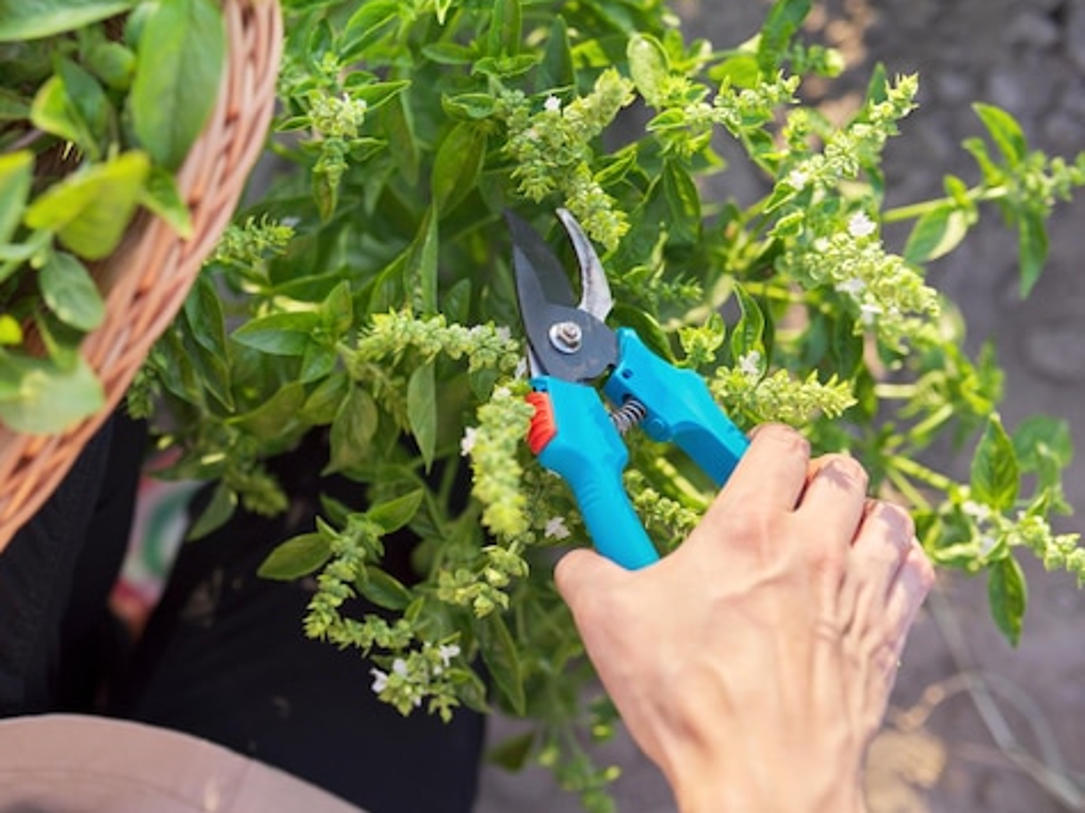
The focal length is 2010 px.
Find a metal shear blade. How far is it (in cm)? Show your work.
Location: (559, 305)
Edge pixels: (516, 214), (587, 381)
Size in the image = sqrt((587 - 516)^2 + (381 - 214)^2) = 181 px
Real size ≈ 7.9 cm
Distance from the camera = focal length * real size / size in the image = 2010 * 7.9 / 181 = 87.7 cm
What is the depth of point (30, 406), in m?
0.729
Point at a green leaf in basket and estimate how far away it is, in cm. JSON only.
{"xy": [177, 74], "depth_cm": 73.4}
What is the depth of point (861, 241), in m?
0.881
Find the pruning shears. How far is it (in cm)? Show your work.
Location: (594, 376)
Edge pixels: (511, 211), (653, 559)
Size in the image = sqrt((653 - 511)^2 + (559 - 211)^2) = 376 px
Real size ≈ 16.0 cm
Distance from the camera = focal length * real size / size in the image = 2010 * 16.0 / 376 = 85.5 cm
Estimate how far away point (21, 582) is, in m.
0.979
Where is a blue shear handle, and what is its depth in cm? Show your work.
Location: (594, 470)
Edge pixels: (550, 376), (635, 566)
Size in the image = sqrt((635 - 550)^2 + (566 - 376)^2) = 208 px
Real size ≈ 8.6 cm
Distance from the camera = focal length * real size / size in the image = 2010 * 8.6 / 208 = 83.1 cm
